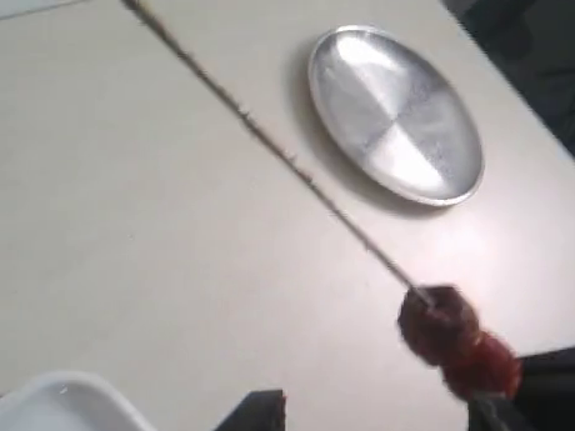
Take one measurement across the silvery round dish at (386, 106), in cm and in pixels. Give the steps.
Physical size ≈ 19.9 cm
Edges: (320, 41), (471, 192)
Apparent size = √((471 - 320)² + (192 - 41)²) = 214 px
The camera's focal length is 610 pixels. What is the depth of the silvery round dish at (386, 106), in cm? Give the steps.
Depth = focal length × physical size / apparent size = 610 × 19.9 / 214 = 56.7 cm
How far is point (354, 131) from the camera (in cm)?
55.0
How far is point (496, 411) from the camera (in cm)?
10.5
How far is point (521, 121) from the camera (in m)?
0.737
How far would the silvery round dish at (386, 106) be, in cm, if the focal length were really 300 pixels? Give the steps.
Depth = focal length × physical size / apparent size = 300 × 19.9 / 214 = 27.9 cm
